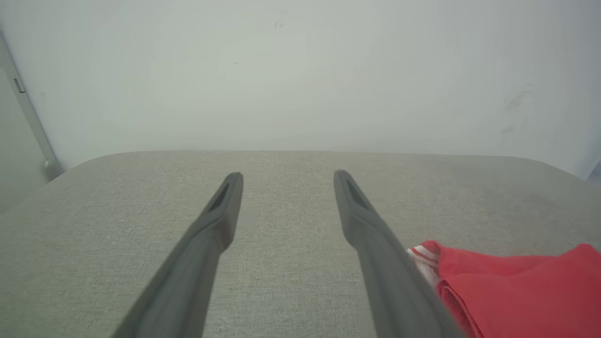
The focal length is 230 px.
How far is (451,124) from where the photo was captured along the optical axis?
715mm

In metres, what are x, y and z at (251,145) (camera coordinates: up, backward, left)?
(0.044, -0.690, 0.149)

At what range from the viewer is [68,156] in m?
0.671

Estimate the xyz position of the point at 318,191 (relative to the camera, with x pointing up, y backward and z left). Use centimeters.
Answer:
(-4.8, -35.6, -2.6)

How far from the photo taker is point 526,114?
72.0cm

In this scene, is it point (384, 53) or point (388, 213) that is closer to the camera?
point (388, 213)

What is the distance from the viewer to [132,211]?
0.297m

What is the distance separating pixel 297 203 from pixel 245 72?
416 millimetres

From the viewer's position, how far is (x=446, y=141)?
0.741m

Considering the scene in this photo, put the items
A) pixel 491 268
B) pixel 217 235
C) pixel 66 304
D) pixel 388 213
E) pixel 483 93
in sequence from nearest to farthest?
pixel 217 235, pixel 66 304, pixel 491 268, pixel 388 213, pixel 483 93

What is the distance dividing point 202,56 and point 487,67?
0.778 metres

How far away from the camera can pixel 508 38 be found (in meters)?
0.606

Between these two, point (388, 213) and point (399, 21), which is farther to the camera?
point (399, 21)

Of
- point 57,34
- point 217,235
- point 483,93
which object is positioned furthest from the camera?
point 483,93

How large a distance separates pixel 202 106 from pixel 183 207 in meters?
0.399

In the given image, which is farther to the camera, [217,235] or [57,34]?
[57,34]

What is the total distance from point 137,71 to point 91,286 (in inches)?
21.70

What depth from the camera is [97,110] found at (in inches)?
24.08

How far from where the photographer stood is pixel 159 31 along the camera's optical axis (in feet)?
1.763

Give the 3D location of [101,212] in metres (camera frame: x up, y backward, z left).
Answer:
(-0.070, -0.293, 0.263)

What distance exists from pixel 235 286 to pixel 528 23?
0.916 meters

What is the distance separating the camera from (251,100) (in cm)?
62.9

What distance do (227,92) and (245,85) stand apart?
0.177 feet
